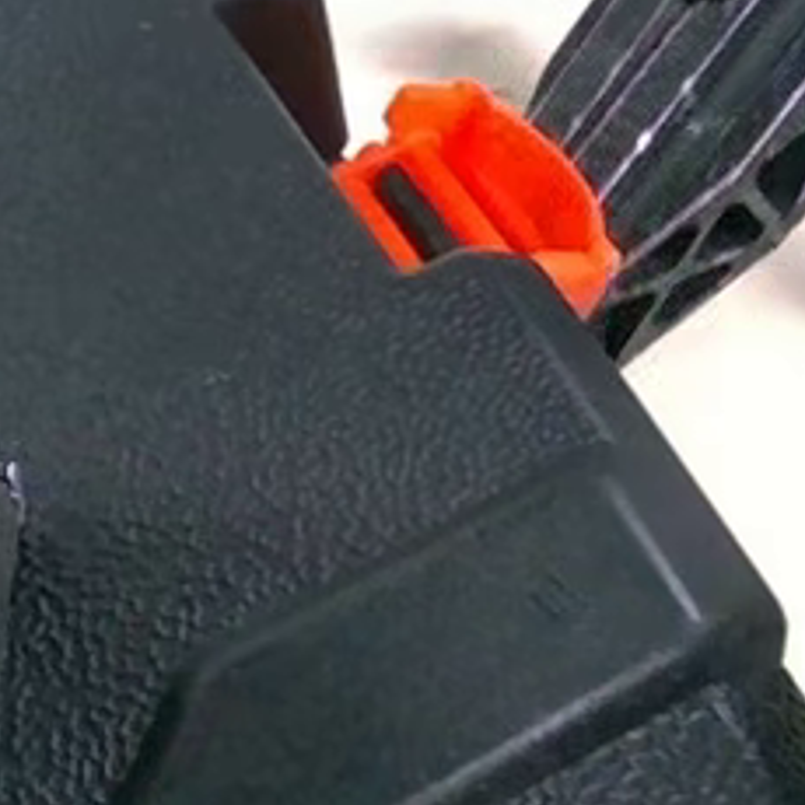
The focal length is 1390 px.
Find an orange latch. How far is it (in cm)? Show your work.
Position in the image: (460, 176)
Edges: (389, 133), (596, 301)
Apparent size = √((596 − 389)² + (301 − 133)²) = 267 px
Real size ≈ 2.6 cm
Distance = focal length × real size / apparent size = 1390 × 2.6 / 267 = 13.5 cm
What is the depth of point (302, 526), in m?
0.102
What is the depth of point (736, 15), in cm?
13.7
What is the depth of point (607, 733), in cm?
9.4
